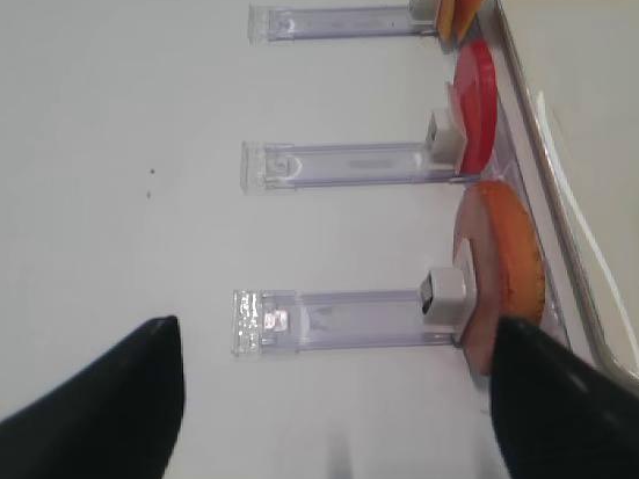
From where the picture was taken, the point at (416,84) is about 43 centimeters away.
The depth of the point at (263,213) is 37 centimeters.
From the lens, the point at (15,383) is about 32 centimeters away.
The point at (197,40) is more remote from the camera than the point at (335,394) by 15 centimeters.
